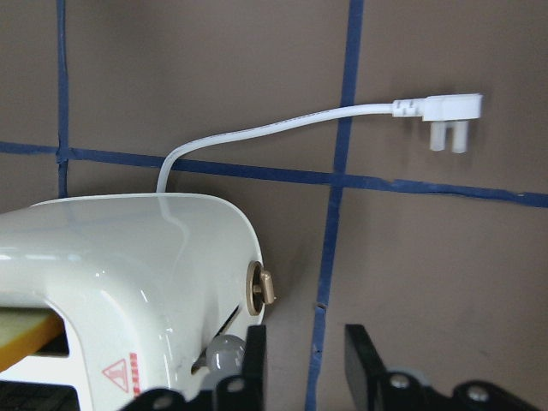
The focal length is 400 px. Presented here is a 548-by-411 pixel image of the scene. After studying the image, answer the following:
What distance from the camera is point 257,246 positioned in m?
0.310

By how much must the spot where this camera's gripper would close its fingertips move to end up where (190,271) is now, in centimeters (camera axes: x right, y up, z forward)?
(-5.6, 2.3, 4.7)

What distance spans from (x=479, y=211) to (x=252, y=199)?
17.1cm

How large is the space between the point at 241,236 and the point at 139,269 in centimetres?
11.1

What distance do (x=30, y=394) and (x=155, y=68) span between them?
0.243 metres

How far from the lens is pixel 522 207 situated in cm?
28.4

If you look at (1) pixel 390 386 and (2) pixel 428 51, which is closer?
(1) pixel 390 386

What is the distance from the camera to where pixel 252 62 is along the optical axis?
0.305 meters

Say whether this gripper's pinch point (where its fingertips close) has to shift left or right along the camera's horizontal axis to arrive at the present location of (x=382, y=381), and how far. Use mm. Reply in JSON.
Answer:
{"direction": "right", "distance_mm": 19}

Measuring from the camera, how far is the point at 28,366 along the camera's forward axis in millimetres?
199

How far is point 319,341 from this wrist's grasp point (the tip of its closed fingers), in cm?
18.5

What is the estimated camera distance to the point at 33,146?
0.356m

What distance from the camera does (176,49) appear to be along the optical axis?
0.315 m

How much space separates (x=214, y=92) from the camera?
12.40 inches

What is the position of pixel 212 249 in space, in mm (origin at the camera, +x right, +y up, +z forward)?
(-38, -27, 242)

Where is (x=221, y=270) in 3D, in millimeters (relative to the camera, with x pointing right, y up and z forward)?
(-33, -39, 240)

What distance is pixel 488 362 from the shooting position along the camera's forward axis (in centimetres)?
30.9

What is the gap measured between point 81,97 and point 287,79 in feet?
0.583

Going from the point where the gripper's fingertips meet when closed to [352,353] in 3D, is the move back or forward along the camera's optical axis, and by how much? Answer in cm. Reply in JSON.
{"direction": "back", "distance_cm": 2.1}

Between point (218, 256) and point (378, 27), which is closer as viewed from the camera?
point (218, 256)

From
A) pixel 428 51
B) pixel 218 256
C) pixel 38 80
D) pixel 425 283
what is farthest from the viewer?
pixel 38 80

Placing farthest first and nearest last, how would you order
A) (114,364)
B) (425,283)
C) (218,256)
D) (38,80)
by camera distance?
(38,80) > (425,283) > (218,256) > (114,364)

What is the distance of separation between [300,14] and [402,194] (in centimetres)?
15.3

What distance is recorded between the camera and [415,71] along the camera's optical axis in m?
0.283

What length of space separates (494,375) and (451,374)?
0.032 meters

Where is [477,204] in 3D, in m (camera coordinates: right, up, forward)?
(0.147, 0.001, 0.290)

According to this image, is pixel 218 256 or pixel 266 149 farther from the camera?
pixel 266 149
